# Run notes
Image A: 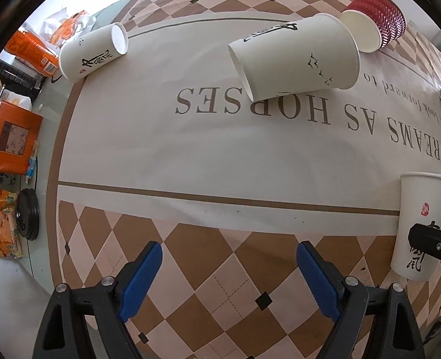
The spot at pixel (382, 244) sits 11.8 centimetres from the camera.
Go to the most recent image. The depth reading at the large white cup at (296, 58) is 9.9 centimetres.
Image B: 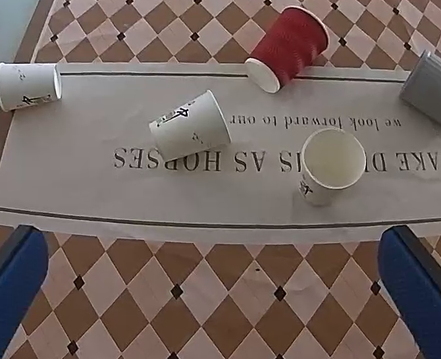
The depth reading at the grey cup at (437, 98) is 52.0 centimetres.
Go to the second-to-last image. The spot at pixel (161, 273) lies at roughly 14.6 centimetres from the camera.
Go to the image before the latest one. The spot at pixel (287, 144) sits 14.4 centimetres from the camera.
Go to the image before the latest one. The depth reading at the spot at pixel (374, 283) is 11.3 centimetres.
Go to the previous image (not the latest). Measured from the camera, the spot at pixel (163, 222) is 15.1 centimetres away.
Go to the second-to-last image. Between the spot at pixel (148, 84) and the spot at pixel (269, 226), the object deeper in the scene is the spot at pixel (148, 84).
